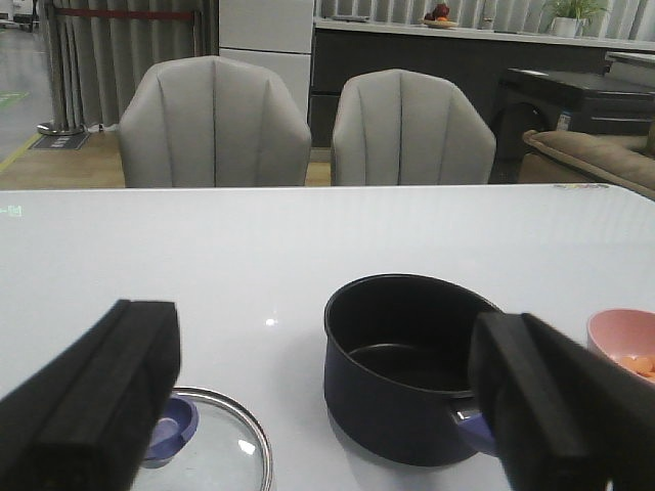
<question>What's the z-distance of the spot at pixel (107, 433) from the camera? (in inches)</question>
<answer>2.8 in</answer>
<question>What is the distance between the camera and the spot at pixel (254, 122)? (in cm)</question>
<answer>133.9 cm</answer>
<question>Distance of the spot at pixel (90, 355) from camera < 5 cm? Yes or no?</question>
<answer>no</answer>
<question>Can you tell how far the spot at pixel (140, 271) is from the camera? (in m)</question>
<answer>0.650 m</answer>
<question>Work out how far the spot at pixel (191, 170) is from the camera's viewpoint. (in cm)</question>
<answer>134.0 cm</answer>
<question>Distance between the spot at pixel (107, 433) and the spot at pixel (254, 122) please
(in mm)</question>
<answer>1313 mm</answer>
